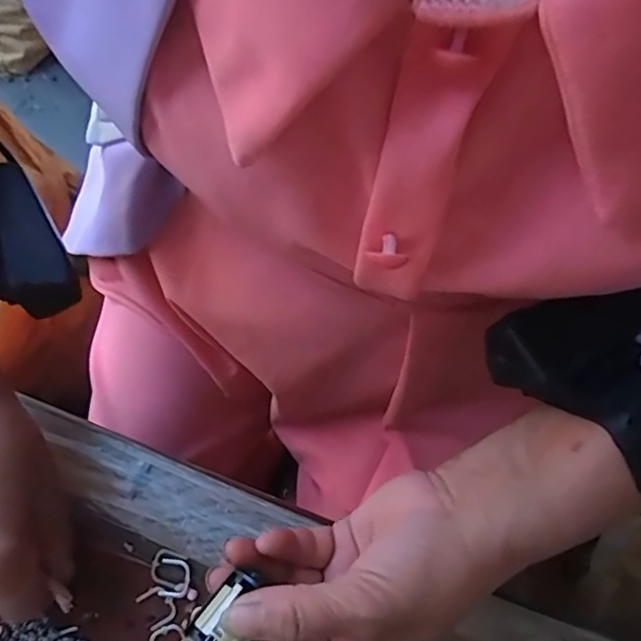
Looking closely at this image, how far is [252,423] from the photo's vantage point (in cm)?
45.5

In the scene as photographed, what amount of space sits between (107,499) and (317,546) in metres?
0.112

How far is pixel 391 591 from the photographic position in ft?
0.643

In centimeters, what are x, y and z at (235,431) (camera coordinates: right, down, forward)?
(-6.5, 8.6, 44.5)

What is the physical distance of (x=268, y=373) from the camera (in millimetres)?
379

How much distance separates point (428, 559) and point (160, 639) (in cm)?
15.8

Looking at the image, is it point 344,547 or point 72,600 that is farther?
point 72,600

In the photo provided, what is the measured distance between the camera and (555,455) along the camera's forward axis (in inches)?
8.81

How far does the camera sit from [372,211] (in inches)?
7.75

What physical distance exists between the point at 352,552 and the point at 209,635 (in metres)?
0.068

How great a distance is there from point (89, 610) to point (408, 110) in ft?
0.874

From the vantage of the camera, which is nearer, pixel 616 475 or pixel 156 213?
pixel 616 475

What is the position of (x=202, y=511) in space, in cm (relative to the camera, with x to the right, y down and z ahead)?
(-5.9, 9.6, 28.4)

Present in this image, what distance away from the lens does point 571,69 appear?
150 millimetres

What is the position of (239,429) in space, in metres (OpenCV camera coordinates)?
(-0.062, 0.085, 0.447)

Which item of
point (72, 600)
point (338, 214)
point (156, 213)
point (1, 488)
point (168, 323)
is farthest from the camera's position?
point (168, 323)

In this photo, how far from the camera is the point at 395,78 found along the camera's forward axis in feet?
0.578

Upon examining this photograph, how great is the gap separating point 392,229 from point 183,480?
0.168m

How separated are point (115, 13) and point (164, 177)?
0.566ft

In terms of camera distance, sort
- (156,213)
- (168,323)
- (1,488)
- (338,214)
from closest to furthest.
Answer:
(338,214)
(1,488)
(156,213)
(168,323)

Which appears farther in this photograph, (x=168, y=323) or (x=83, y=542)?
(x=168, y=323)

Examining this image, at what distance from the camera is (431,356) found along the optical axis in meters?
0.343

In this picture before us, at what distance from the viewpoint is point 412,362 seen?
0.347m
